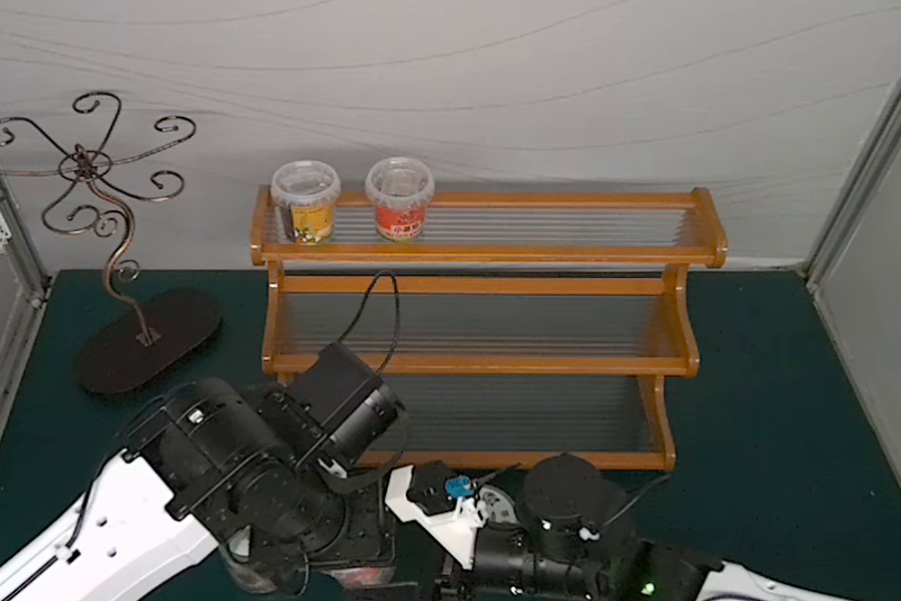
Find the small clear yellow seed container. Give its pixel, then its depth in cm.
(305, 191), 82.4 cm
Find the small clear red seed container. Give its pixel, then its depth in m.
(401, 188), 0.835 m
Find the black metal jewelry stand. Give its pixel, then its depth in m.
(116, 360), 1.130 m
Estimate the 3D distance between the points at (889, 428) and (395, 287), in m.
0.873
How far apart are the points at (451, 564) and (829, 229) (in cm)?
88.7
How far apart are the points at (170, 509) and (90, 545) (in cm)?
4.4
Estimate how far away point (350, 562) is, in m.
0.598
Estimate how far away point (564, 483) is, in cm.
59.9
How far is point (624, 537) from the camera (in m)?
0.591
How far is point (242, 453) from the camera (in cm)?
44.2
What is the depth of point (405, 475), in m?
0.619
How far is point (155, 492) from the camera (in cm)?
44.1
